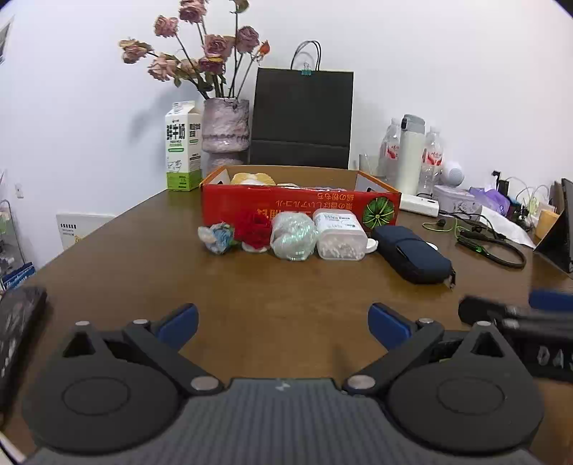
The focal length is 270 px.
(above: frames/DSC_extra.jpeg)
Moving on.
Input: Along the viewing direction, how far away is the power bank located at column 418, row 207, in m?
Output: about 0.560 m
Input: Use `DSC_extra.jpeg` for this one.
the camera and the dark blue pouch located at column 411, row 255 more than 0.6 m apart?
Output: no
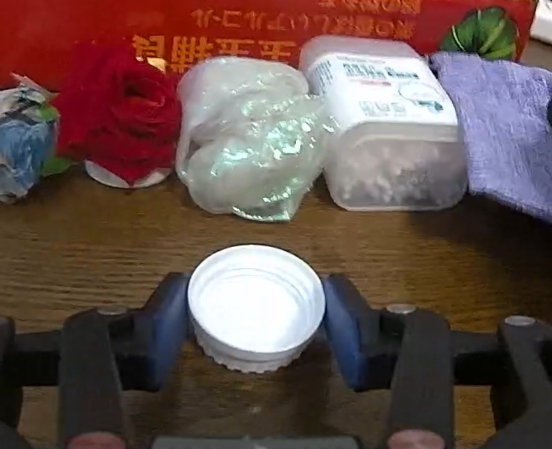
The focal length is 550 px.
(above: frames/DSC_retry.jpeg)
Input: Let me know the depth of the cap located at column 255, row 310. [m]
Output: about 0.153 m
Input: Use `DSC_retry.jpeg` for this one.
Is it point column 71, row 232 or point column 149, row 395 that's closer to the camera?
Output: point column 149, row 395
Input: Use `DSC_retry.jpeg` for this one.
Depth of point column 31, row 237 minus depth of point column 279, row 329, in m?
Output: about 0.041 m
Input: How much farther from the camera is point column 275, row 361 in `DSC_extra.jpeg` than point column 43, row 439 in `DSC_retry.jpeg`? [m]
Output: 0.057 m
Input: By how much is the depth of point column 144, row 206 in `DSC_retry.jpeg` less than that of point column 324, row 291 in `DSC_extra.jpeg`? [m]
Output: 0.065 m
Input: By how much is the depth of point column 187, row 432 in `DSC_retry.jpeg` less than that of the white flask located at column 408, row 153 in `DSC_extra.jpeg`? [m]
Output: 0.450 m
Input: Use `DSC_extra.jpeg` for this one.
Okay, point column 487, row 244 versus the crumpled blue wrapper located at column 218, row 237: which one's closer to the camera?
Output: the crumpled blue wrapper located at column 218, row 237
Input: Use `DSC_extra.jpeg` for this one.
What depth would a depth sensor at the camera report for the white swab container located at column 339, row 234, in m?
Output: about 0.333 m
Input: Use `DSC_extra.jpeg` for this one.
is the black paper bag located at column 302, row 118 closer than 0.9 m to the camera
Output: yes
